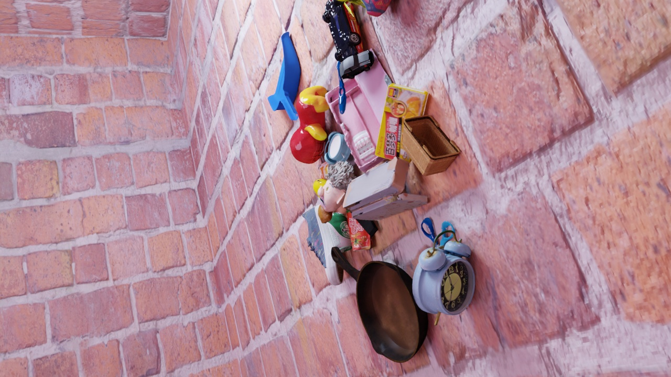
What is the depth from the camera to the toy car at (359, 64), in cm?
107.5
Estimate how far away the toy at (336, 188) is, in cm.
121.1
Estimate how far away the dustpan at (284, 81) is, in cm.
148.8
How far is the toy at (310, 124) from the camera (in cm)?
131.5
